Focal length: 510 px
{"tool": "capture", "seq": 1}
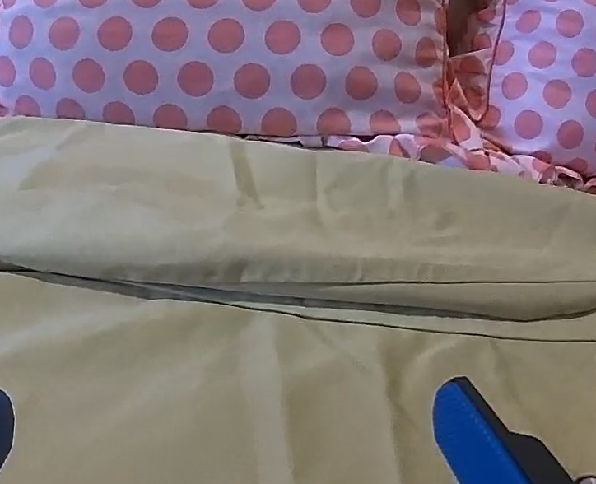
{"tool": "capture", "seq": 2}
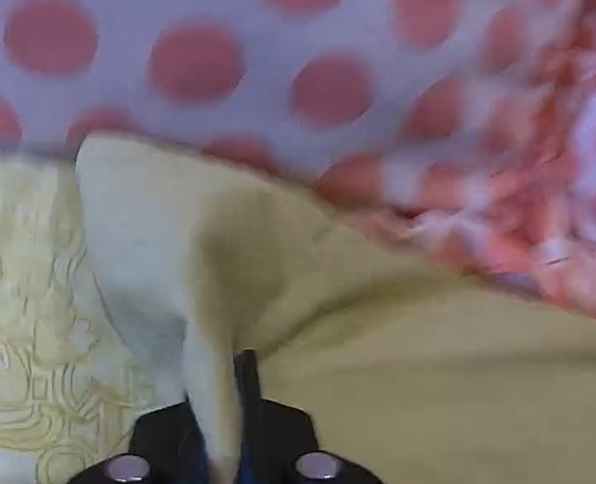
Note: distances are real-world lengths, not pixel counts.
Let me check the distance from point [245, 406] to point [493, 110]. approx. 13.2 cm
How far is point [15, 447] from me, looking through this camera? approx. 9.5 cm
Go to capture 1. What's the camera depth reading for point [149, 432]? approx. 15.5 cm
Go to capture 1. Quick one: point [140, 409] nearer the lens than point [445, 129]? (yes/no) yes
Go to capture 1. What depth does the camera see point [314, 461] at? approx. 15.7 cm
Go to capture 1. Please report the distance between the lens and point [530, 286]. approx. 24.0 cm
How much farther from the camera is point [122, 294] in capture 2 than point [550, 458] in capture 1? 3.9 cm
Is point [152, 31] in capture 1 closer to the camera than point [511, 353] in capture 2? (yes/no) no
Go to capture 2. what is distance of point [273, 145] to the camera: approx. 14.6 cm
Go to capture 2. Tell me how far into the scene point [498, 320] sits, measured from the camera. approx. 17.5 cm
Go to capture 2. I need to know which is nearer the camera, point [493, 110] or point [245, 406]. point [245, 406]
